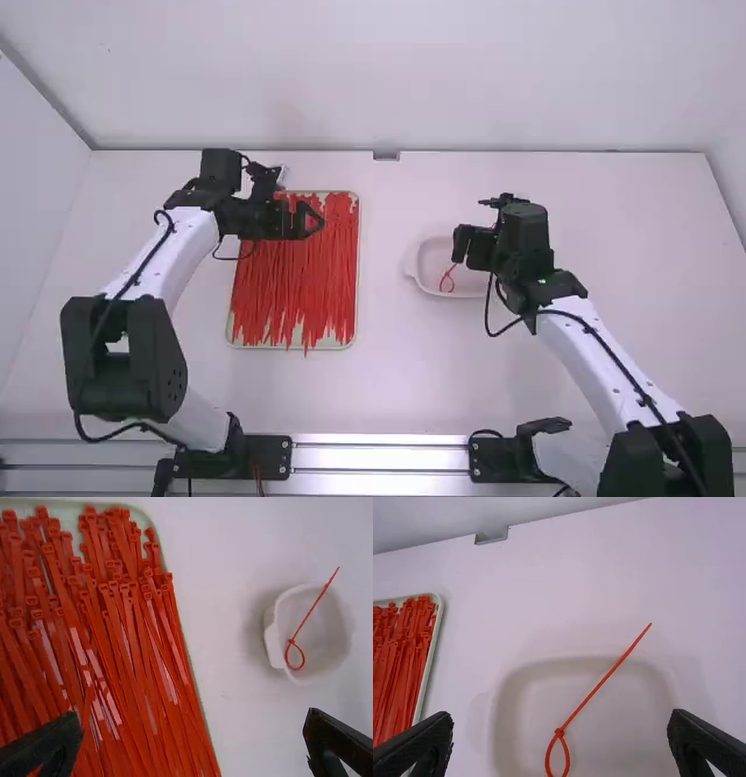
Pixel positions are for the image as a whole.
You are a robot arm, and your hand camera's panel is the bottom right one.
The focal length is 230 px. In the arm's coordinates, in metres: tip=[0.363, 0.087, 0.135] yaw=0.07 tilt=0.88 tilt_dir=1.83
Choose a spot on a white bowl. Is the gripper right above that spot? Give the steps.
White bowl: pixel (518, 689)
Where the gripper would land: (598, 732)
Offset right in the image ≈ -0.090 m
Offset up in the image ≈ 0.047 m
Image right, in the arm's axes = (cos(yaw), sin(yaw)) = (cos(0.07), sin(0.07)) = (0.998, 0.070)
Image up, in the arm's axes = (-sin(yaw), cos(yaw)) = (-0.070, 0.998)
Move = offset right · image right + offset up · image up = -0.090 · (0.998, 0.070) + 0.047 · (-0.070, 0.998) = (-0.093, 0.041) m
Goal = tip + move = (0.363, 0.087) + (-0.093, 0.041) = (0.270, 0.128) m
Length of the move = √((-0.093)² + 0.041²) = 0.102 m
Lined up (within 0.02 m)? 0.102 ≥ 0.02, so no
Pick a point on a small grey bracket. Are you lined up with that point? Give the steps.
Small grey bracket: pixel (492, 538)
Where the gripper would land: (598, 732)
Offset right in the image ≈ -0.171 m
Offset up in the image ≈ 0.333 m
Image right, in the arm's axes = (cos(yaw), sin(yaw)) = (cos(0.07), sin(0.07)) = (0.998, 0.070)
Image up, in the arm's axes = (-sin(yaw), cos(yaw)) = (-0.070, 0.998)
Move = offset right · image right + offset up · image up = -0.171 · (0.998, 0.070) + 0.333 · (-0.070, 0.998) = (-0.194, 0.320) m
Goal = tip + move = (0.363, 0.087) + (-0.194, 0.320) = (0.169, 0.407) m
Length of the move = √((-0.194)² + 0.320²) = 0.374 m
Lined up (within 0.02 m)? 0.374 ≥ 0.02, so no
